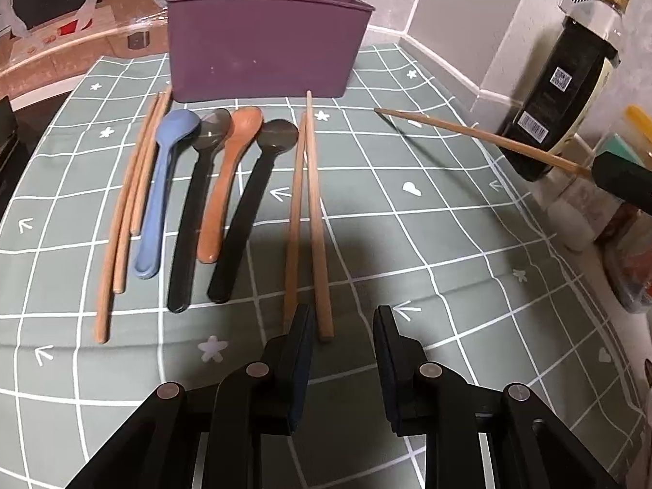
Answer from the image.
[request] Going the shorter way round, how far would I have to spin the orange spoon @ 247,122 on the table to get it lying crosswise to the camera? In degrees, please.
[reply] 86
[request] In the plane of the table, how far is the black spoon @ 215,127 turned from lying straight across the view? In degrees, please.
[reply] 86
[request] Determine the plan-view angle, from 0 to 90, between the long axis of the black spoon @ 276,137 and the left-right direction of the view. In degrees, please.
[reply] 80
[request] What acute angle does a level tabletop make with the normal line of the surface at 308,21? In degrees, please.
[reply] 2
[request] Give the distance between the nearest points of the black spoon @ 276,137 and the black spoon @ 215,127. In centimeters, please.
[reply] 1.0
